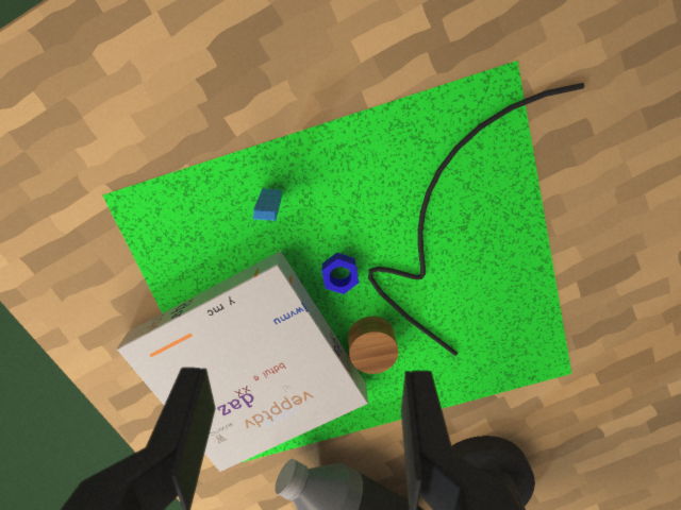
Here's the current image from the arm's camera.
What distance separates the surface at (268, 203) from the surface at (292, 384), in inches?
5.9 in.
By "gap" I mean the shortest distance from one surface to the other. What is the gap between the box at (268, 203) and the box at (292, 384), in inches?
1.6 in.
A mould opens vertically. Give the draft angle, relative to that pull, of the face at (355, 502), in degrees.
34 deg.
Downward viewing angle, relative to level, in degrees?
68 deg.
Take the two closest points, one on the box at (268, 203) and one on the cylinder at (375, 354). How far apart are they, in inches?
4.6 in.
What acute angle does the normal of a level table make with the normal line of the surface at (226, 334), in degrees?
0 deg.
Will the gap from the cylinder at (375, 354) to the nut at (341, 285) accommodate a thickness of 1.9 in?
No.
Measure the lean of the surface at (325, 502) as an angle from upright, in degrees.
44 deg.
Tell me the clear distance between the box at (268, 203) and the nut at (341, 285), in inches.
2.3 in.
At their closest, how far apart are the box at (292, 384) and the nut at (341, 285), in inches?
0.7 in.
